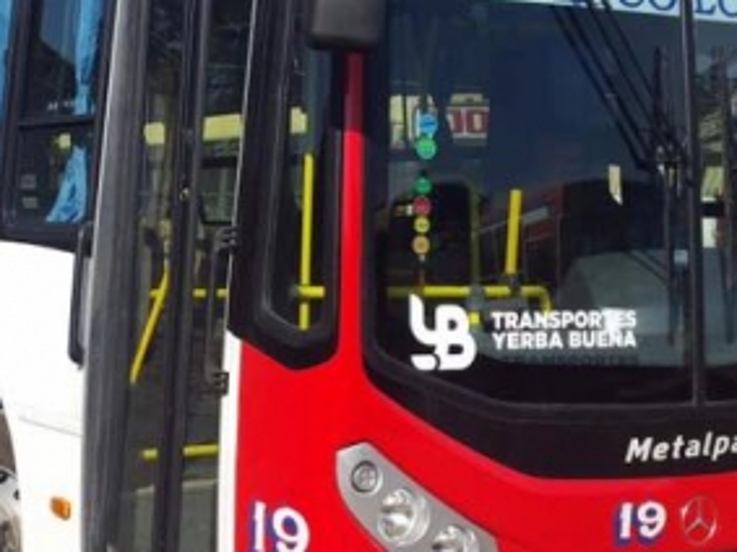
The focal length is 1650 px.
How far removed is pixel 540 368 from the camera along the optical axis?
14.7 ft

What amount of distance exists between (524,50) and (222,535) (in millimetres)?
1570

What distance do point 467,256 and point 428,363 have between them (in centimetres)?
32

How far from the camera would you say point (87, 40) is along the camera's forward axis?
5428 mm

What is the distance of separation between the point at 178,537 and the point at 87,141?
1.34 meters

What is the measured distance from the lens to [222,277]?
4.74 m

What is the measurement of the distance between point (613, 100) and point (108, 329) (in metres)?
1.71

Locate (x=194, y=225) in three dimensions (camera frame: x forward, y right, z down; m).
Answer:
(4.88, -0.52, -0.15)

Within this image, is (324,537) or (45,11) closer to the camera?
(324,537)

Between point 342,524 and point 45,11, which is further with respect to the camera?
point 45,11

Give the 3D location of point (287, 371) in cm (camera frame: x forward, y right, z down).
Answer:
(434, -21, 25)

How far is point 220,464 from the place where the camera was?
4580 millimetres

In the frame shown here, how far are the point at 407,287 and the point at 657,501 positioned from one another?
964 millimetres

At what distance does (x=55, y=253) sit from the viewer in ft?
17.9

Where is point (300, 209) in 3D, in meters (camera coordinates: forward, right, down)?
(4.37, -0.18, -0.18)

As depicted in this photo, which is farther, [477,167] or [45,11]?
[45,11]

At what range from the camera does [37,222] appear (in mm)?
5597

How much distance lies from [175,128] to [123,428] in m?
0.95

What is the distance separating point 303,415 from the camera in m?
4.30

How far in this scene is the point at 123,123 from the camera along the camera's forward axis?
518cm

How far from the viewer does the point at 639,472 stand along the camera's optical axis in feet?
15.1
